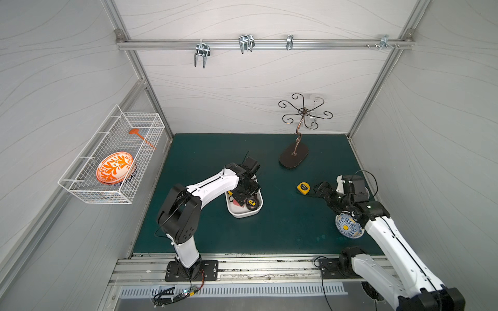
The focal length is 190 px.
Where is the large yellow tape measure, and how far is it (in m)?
(303, 187), 0.969 m
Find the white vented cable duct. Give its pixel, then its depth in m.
(219, 289), 0.708 m
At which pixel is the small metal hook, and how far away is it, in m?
(289, 43), 0.794 m
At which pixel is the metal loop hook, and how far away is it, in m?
(246, 41), 0.782 m
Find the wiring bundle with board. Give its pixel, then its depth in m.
(158, 301), 0.686 m
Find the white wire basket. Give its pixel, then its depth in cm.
(109, 168), 64.0 cm
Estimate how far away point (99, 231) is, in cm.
68.2
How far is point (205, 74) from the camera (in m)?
0.949
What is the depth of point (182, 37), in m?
0.821
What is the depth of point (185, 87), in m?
1.000
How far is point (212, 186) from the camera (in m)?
0.554
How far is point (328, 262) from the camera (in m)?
0.762
